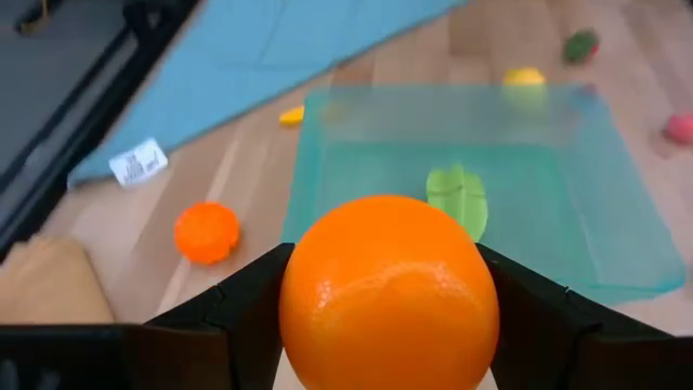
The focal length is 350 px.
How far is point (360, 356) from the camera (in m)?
0.070
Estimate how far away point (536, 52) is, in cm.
43.9
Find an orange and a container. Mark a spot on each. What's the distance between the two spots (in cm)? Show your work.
Orange: pixel (389, 293), depth ≈ 6.9 cm
Container: pixel (541, 206), depth ≈ 31.4 cm
Difference across the image ≈ 16.6 cm
Depth difference = 31.4 - 6.9 = 24.5 cm
Total distance = √(difference across the image² + depth difference²) = √(16.6² + 24.5²) = 29.6 cm
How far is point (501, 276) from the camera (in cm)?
8.3
